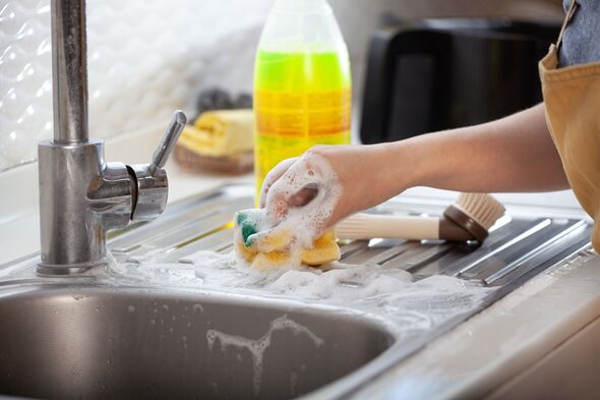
- the yellow sponge @ <279, 245> camera range (metres): 1.65
- the yellow sponge @ <279, 245> ↔ the black appliance @ <450, 74> distance (metres): 0.89
- 3D distance between the dish brush @ <421, 228> and the spot at pixel <471, 0> (metres): 1.38
- the black appliance depth (from camera) (metres): 2.49
- depth reading for the dish brush (metres): 1.78
